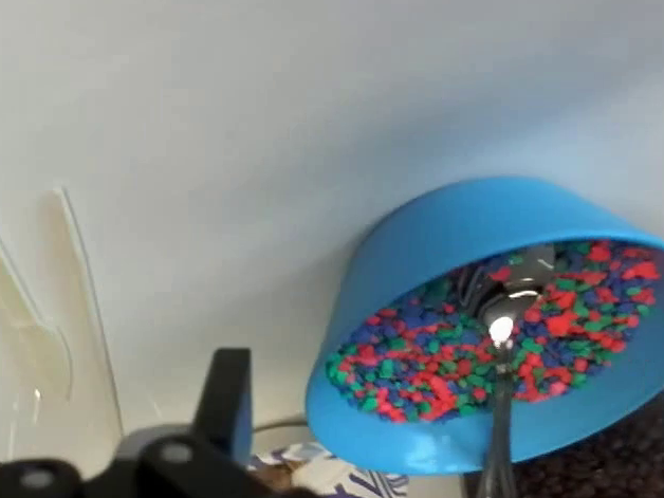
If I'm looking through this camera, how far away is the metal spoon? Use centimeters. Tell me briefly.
Looks like 38.4 cm.

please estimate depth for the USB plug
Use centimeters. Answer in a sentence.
No USB plug in view, so I can't say.

